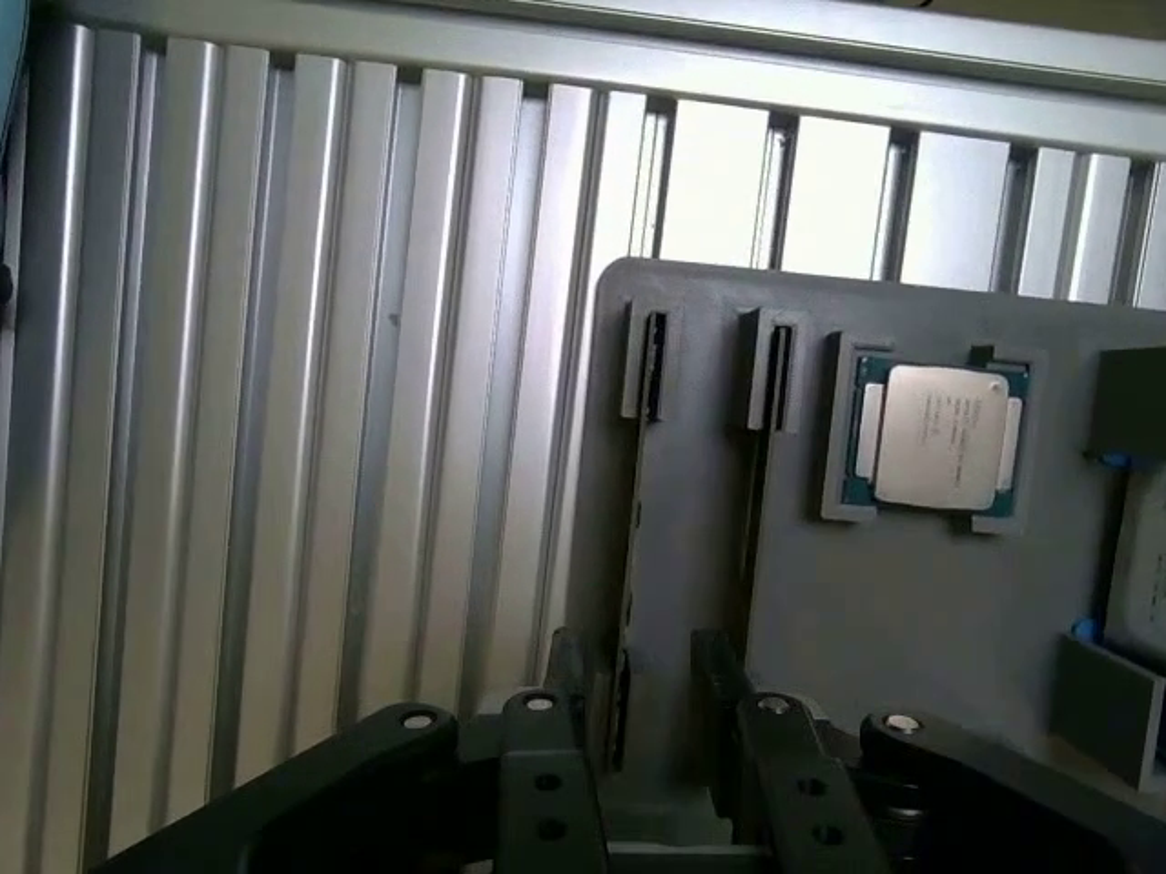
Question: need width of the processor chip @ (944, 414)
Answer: 3.8 centimeters.

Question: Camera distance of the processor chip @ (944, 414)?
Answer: 21.4 centimeters.

